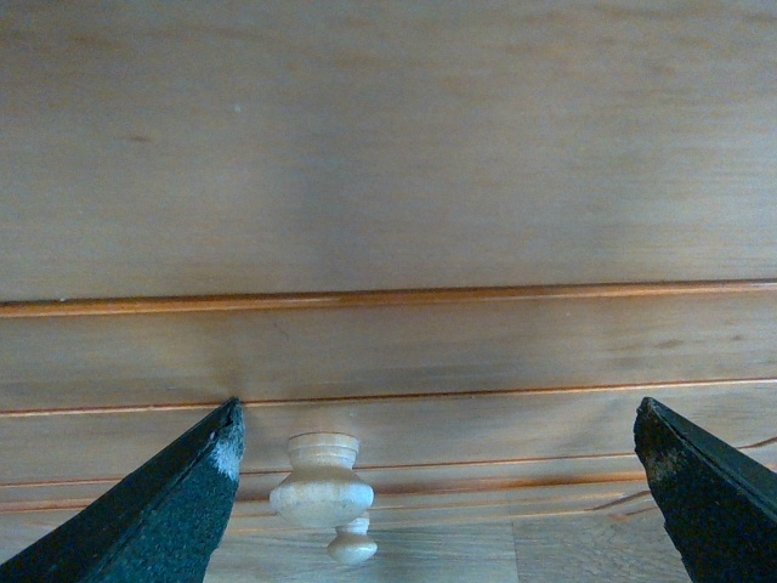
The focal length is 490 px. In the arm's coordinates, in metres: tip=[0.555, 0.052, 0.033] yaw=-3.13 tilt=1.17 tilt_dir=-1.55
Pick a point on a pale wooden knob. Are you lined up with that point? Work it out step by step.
Pale wooden knob: pixel (321, 492)
Where the gripper would land if lowered straight down: (427, 405)
Error right in the image ≈ -0.024 m
Error up in the image ≈ -0.011 m
Image right, in the arm's axes = (cos(yaw), sin(yaw)) = (cos(-3.13), sin(-3.13)) = (-1.000, -0.012)
Image up, in the arm's axes = (-sin(yaw), cos(yaw)) = (0.012, -1.000)
Move = error right · image right + error up · image up = -0.024 · (-1.000, -0.012) + (-0.011) · (0.012, -1.000) = (0.024, 0.011) m
Target = tip + move = (0.555, 0.052) + (0.024, 0.011) = (0.579, 0.063) m
Length of the move = √(0.024² + 0.011²) = 0.026 m
Lined up (within 0.02 m)? 0.026 ≥ 0.02, so no
